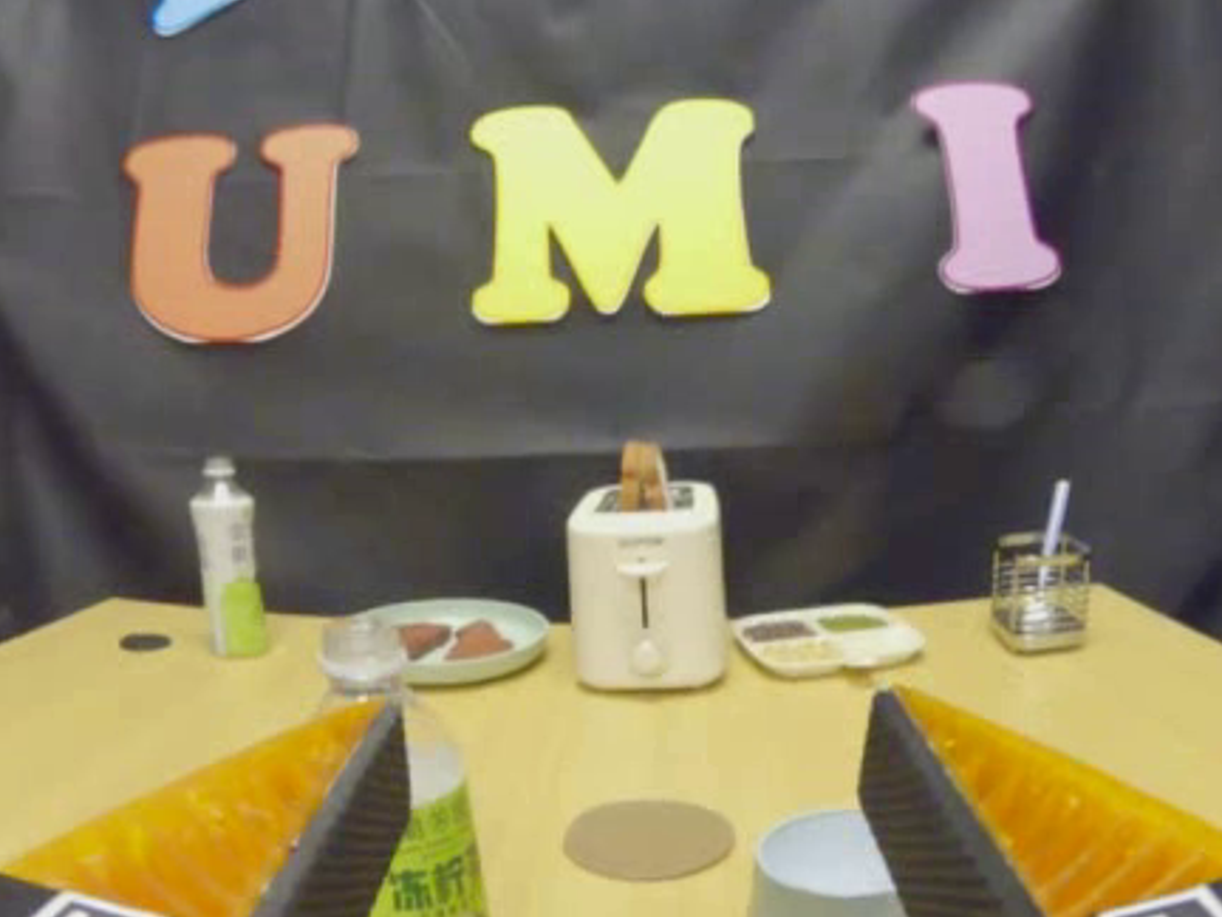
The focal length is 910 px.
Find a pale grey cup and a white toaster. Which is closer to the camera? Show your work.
Pale grey cup: pixel (830, 915), depth ≈ 25.9 cm
White toaster: pixel (646, 587), depth ≈ 67.6 cm
Compare the depths: 25.9 < 67.6
Closer: pale grey cup
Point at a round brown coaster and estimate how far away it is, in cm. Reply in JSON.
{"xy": [652, 841], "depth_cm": 42.4}
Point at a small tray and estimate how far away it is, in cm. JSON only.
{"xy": [824, 641], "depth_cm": 75.3}
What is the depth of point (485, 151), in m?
1.03
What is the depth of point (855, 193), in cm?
102.2
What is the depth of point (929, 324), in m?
1.00
